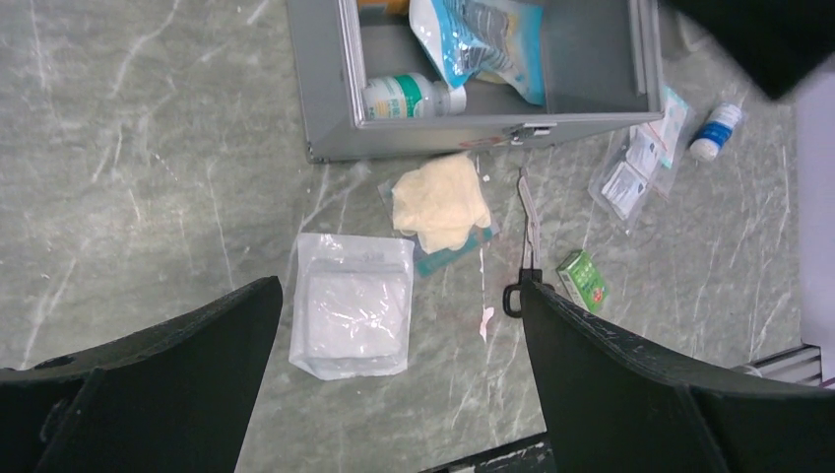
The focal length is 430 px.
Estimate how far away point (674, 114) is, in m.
0.510
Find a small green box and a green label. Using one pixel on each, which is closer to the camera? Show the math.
Small green box: pixel (578, 273), depth ≈ 42.0 cm
Green label: pixel (407, 83), depth ≈ 30.9 cm
Compare the depths: 30.9 < 42.0
Closer to the camera: green label
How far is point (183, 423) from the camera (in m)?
0.088
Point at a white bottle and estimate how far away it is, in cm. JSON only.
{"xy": [726, 117], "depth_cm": 52.2}
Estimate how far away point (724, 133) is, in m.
0.512
